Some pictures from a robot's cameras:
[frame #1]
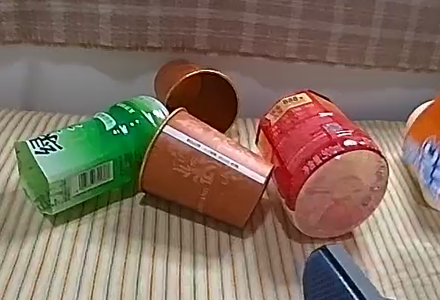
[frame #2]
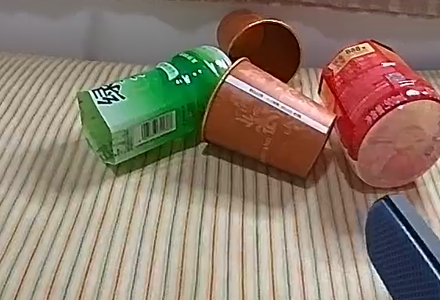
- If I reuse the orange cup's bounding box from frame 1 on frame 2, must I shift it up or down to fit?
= up
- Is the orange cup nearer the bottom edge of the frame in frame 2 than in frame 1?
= no
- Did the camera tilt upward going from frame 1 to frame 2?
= no
